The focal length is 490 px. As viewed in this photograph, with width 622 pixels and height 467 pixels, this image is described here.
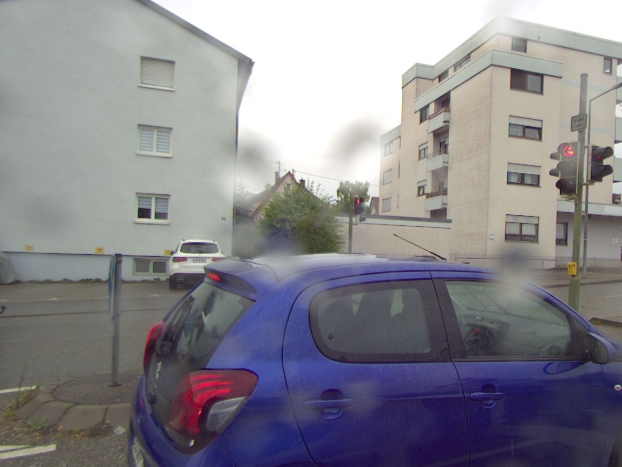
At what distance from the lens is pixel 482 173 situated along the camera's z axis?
28714 mm

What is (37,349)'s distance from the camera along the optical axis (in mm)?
19475

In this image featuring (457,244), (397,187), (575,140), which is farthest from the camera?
(397,187)

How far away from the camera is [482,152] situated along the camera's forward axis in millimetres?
28865

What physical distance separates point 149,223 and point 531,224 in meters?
21.9

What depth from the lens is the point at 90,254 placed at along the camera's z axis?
20200mm

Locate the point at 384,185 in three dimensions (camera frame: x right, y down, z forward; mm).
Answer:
(7612, -4696, 50022)

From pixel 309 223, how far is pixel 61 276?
33.2 ft

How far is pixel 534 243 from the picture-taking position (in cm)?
2902

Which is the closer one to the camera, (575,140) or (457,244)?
(575,140)

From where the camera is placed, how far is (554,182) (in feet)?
24.7

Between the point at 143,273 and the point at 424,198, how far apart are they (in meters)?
21.4

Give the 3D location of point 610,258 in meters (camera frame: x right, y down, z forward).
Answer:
(21.17, 1.64, 32.49)

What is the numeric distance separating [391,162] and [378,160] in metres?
3.57

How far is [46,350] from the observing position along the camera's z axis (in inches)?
769

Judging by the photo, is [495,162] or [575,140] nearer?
[575,140]

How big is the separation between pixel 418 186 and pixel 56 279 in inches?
1037

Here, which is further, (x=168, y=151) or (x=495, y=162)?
(x=495, y=162)

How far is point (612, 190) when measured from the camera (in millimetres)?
32934

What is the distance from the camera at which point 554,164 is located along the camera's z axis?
24.6 feet

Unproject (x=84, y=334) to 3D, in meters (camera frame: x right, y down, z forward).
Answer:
(-8.67, 3.76, 19.98)

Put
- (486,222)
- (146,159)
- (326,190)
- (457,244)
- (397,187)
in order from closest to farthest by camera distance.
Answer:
(326,190) → (146,159) → (486,222) → (457,244) → (397,187)

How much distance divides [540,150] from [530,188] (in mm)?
2444
